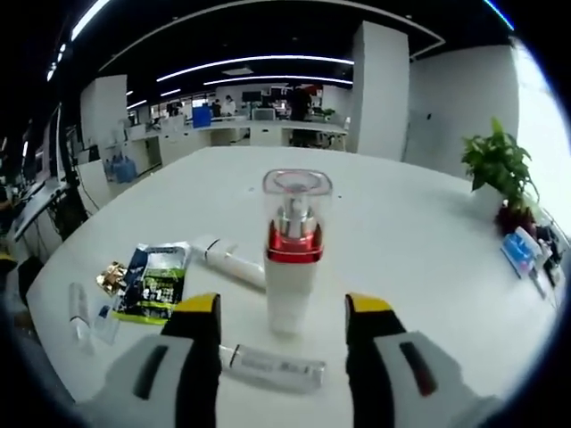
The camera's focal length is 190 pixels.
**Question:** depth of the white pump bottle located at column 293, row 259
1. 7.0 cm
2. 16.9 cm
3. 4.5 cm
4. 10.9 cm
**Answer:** 4

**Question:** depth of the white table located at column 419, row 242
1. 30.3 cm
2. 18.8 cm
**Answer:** 1

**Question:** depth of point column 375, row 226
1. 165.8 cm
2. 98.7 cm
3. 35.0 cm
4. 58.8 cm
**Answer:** 3

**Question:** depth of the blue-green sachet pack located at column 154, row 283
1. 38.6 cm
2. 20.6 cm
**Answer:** 2

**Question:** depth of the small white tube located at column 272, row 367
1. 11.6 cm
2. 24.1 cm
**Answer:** 1

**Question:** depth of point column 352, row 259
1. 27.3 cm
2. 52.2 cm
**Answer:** 1

